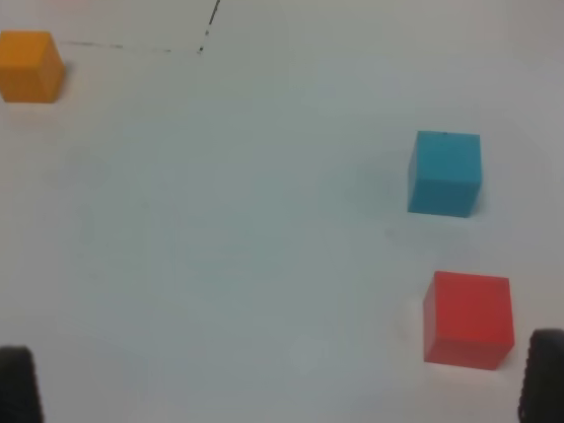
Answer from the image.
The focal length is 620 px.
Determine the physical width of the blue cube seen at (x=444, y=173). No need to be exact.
About 44 mm.
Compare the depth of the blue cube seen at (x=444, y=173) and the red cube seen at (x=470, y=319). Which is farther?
The blue cube.
